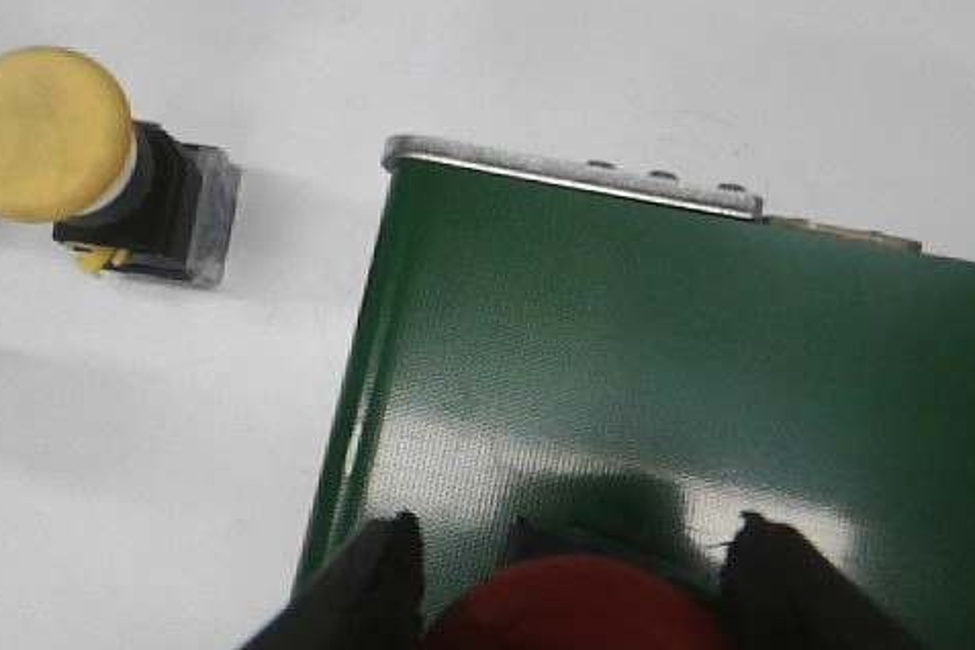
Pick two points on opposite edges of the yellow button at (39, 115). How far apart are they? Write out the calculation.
Physical size ≈ 3.6 cm
Endpoints: (39, 48), (39, 219)
Apparent size = 219 − 48 = 171 px
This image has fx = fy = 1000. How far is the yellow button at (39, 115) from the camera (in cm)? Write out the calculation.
Distance = focal length × physical size / apparent size = 1000 × 3.6 / 171 = 21.1 cm
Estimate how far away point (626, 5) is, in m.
0.29
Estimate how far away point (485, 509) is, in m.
0.20
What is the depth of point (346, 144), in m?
0.28
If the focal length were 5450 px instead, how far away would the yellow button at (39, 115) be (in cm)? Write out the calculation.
Distance = focal length × physical size / apparent size = 5450 × 3.6 / 171 = 114.7 cm
